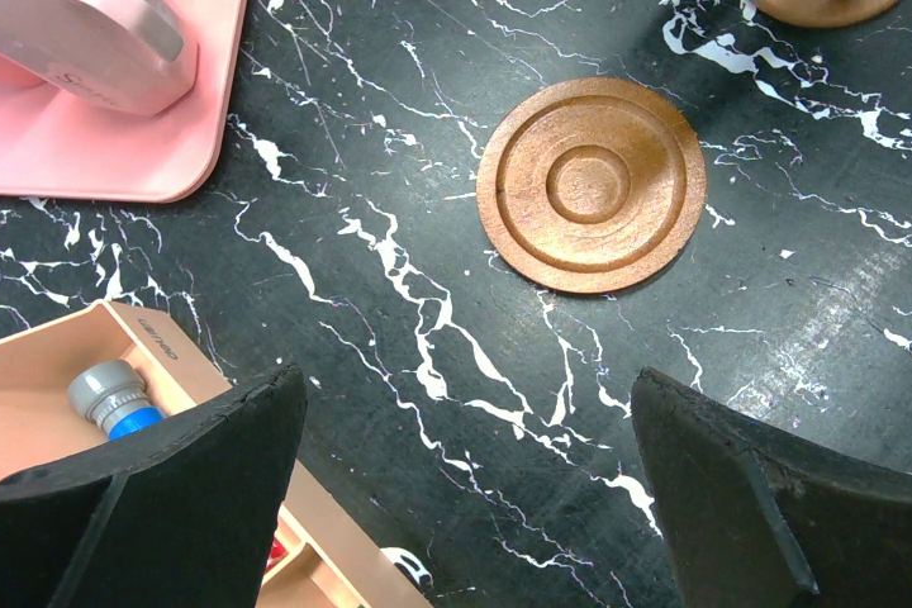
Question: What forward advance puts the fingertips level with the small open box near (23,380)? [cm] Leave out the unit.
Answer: 6.1

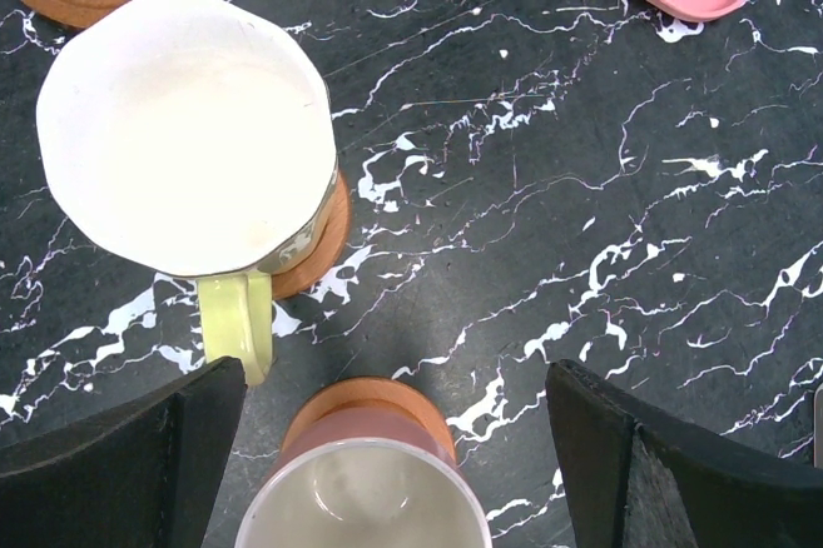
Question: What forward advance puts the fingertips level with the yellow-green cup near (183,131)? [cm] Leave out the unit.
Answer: 6.4

